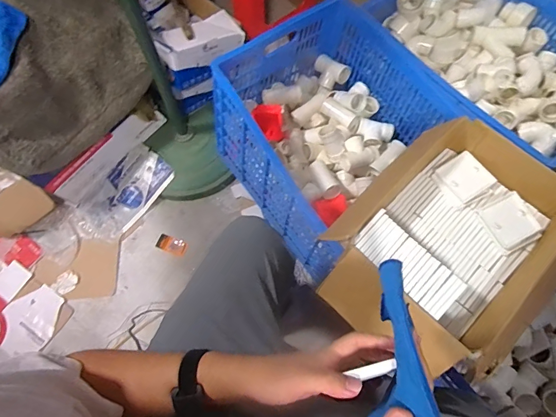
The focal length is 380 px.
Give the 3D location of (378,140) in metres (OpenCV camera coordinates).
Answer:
(0.303, -0.206, 1.152)

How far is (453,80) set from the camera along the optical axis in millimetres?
1141

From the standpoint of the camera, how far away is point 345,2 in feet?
3.497

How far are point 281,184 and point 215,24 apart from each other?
22.35 inches

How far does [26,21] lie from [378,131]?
3.161 feet

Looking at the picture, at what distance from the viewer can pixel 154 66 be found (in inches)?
41.87

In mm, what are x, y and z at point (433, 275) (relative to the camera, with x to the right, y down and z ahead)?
(249, 107, 610)

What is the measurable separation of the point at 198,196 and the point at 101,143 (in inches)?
13.25

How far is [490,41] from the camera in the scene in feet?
3.529

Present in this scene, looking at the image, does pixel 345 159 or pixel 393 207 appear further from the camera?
pixel 345 159

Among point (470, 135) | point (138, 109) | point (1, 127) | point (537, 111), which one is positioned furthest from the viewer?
point (138, 109)

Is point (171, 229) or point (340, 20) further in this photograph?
point (171, 229)

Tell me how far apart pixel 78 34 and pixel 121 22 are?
0.177 m

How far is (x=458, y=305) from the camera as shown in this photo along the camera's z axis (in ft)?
2.177

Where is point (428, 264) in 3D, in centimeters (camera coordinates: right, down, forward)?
(24.4, 9.1, 61.8)

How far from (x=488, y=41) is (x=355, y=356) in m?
1.068

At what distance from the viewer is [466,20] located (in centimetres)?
111.8

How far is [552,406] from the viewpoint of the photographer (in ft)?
2.884

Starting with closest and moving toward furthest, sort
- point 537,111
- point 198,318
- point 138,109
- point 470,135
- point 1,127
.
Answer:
point 198,318 < point 470,135 < point 1,127 < point 537,111 < point 138,109

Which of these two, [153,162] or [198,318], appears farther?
[153,162]

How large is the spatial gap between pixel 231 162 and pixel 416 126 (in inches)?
22.72

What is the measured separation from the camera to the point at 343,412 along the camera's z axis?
20.25 inches

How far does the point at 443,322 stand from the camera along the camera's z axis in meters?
0.658
